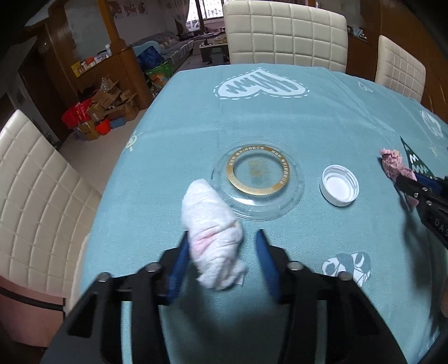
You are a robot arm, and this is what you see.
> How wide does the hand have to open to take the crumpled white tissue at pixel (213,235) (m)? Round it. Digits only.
0.04
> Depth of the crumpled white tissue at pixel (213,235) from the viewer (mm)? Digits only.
108
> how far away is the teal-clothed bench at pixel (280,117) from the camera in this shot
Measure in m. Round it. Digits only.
0.20
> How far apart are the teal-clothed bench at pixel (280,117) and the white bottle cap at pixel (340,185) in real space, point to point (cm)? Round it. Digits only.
12
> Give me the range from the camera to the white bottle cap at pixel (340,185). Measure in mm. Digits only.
134
